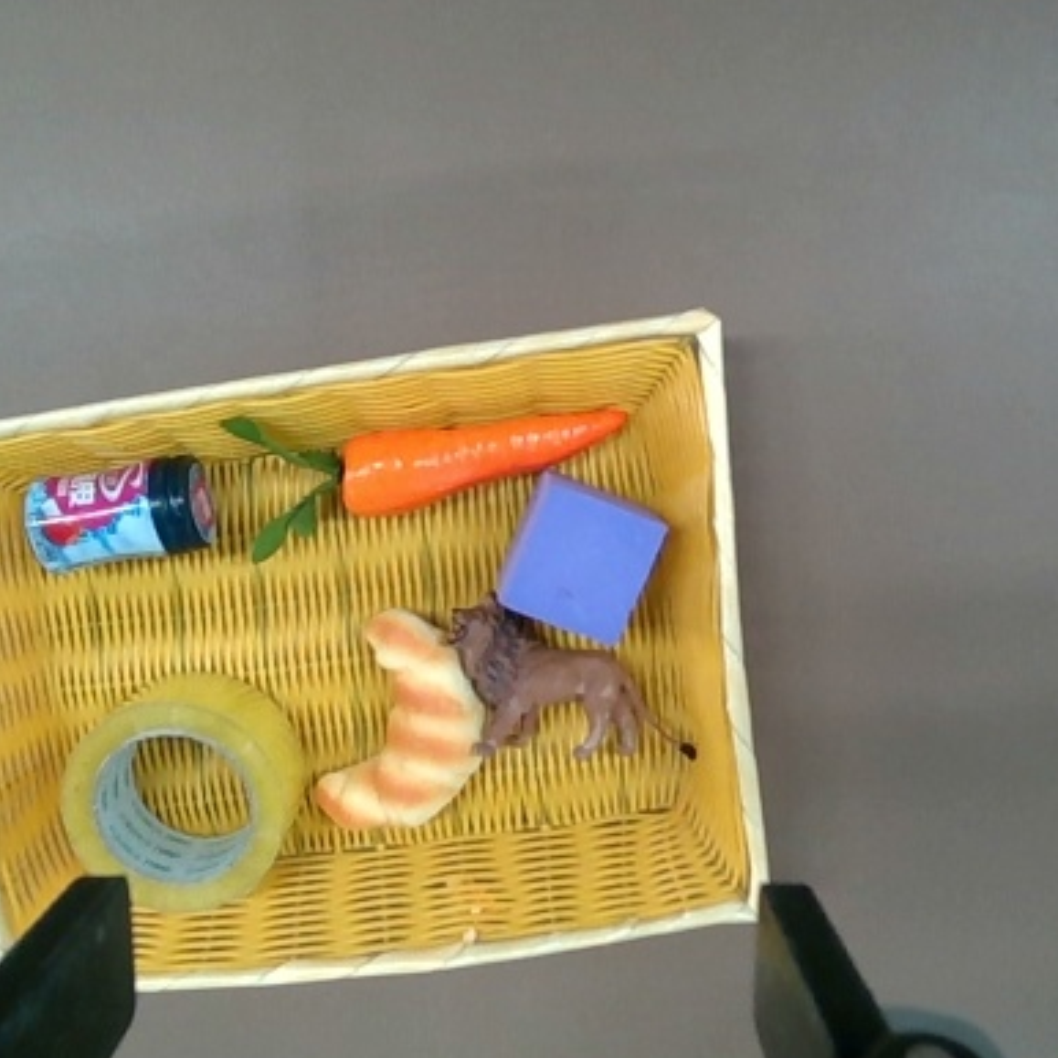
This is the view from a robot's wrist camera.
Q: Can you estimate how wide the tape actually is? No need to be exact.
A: 5 inches
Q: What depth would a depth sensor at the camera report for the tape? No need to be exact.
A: 21 inches
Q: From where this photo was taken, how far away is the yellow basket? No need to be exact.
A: 21 inches
